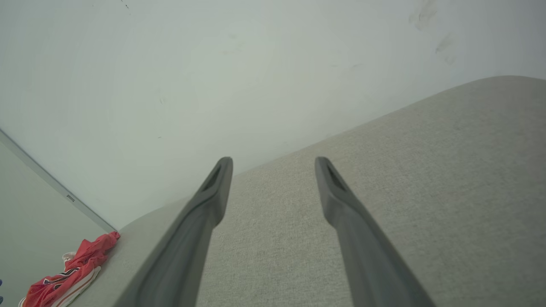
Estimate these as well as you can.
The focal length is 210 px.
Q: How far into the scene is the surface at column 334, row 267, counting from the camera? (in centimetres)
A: Approximately 21.2 cm
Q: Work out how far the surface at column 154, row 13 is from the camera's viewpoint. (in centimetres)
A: Approximately 53.3 cm
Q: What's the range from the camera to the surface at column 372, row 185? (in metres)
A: Approximately 0.273 m
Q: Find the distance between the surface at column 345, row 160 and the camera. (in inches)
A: Approximately 13.5 in
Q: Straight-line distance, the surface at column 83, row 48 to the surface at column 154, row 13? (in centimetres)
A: Approximately 27.0 cm
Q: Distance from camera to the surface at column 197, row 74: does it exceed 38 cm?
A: Yes
